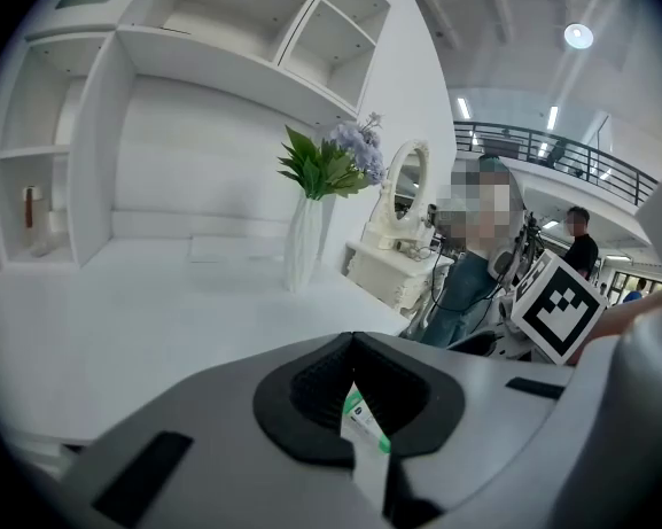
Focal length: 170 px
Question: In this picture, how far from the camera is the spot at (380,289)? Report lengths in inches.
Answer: Its depth is about 35.2 inches.

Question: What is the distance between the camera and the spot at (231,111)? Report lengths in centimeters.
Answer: The spot at (231,111) sits about 40.8 centimeters away.

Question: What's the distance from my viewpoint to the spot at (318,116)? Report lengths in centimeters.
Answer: Around 48.8 centimeters.

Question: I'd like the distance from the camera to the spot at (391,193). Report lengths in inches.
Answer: About 40.7 inches.

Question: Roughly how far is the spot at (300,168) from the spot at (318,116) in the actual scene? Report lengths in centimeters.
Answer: roughly 36.7 centimeters

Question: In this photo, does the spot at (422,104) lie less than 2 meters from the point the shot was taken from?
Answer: Yes.

